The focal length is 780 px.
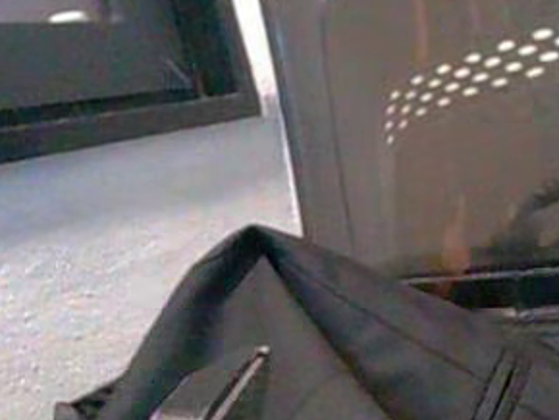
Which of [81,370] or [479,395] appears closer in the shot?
[479,395]

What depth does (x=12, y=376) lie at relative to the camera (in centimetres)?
59.8

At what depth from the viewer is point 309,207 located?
0.59 metres

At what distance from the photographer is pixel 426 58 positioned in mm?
508

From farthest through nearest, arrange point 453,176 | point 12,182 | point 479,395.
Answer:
point 12,182 > point 453,176 > point 479,395

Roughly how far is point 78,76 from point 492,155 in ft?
1.25

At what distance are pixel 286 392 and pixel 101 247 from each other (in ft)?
1.26

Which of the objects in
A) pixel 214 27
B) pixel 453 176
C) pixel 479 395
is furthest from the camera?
pixel 214 27

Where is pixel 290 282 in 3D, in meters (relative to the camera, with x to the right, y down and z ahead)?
(0.006, 0.033, 0.362)

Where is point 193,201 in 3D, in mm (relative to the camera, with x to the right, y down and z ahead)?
(-77, -7, 751)

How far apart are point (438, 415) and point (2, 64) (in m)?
0.48

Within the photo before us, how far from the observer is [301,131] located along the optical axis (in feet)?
1.93

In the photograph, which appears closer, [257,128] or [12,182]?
[12,182]

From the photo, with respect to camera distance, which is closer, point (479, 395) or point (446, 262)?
point (479, 395)

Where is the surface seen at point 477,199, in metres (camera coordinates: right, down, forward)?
(0.130, -0.008, 0.502)

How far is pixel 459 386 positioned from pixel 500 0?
0.828ft

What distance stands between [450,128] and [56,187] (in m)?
0.32

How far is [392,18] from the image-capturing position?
0.52 m

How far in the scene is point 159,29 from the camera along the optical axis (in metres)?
0.78

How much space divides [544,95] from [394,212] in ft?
0.45

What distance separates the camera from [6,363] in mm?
596

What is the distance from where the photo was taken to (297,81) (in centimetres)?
58.4

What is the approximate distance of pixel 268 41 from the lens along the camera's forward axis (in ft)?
1.95
